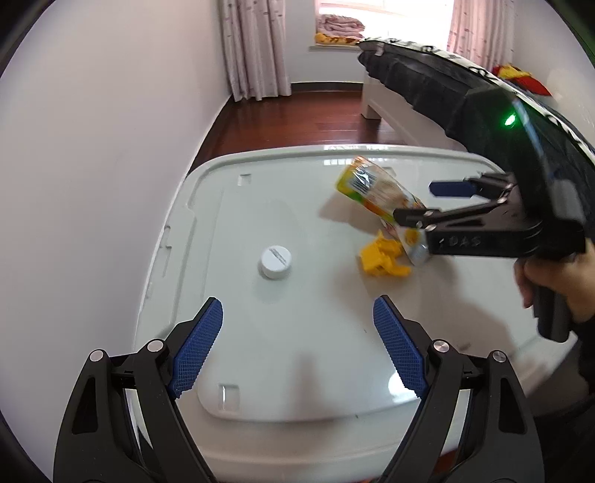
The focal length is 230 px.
From the image, the width of the white cap is estimated at 3.2 cm.
